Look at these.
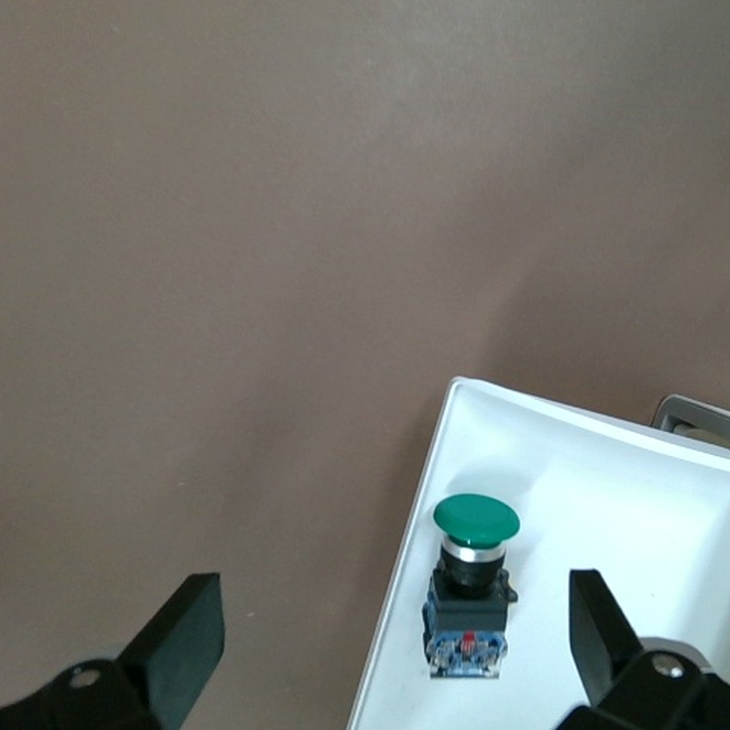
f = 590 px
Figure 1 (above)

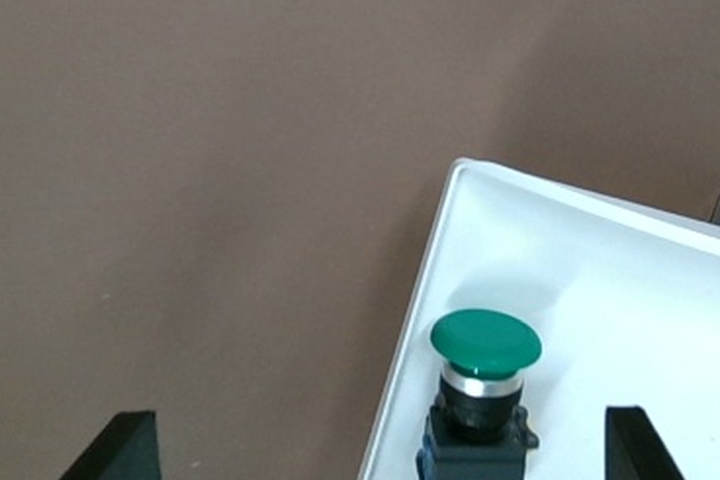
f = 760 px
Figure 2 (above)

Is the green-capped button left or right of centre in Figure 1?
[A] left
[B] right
[B] right
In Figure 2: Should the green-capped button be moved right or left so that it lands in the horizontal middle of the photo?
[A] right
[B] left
[B] left
